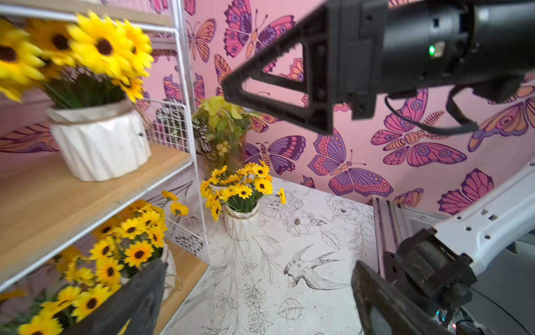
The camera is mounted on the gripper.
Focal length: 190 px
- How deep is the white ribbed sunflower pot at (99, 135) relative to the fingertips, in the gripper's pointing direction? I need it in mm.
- About 133 millimeters.
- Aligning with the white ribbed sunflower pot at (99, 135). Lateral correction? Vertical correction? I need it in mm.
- Left 173 millimeters, then up 22 millimeters.
